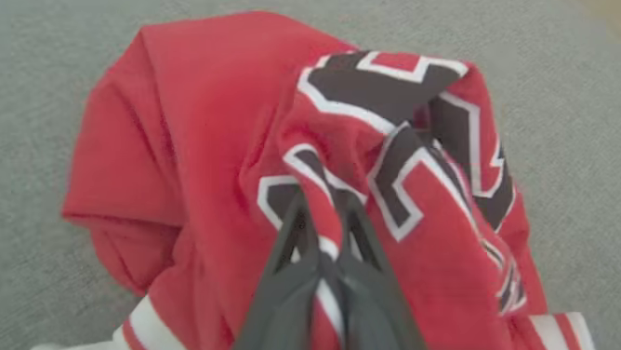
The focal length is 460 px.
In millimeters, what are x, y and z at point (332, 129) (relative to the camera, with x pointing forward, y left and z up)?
(103, -5, 10)

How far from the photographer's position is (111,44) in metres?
0.24

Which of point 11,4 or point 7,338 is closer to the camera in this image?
point 7,338

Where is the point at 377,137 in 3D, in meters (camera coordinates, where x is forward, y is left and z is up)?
(0.102, -0.015, 0.008)

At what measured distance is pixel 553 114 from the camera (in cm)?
31.6

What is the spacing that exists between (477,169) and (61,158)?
0.541ft

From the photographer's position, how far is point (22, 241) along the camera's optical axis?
165 millimetres

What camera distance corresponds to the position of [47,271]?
163 mm

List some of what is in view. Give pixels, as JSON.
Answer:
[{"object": "garment", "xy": [235, 114]}]

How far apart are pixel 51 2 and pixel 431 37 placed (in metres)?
0.25

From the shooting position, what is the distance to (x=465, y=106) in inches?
4.79

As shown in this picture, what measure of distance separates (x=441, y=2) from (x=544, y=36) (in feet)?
0.28

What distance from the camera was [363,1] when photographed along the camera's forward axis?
335mm

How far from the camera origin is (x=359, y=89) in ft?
0.35

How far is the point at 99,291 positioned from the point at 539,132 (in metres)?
0.29

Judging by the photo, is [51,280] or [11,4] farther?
[11,4]

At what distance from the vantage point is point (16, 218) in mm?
169

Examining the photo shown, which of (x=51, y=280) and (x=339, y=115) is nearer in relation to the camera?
(x=339, y=115)
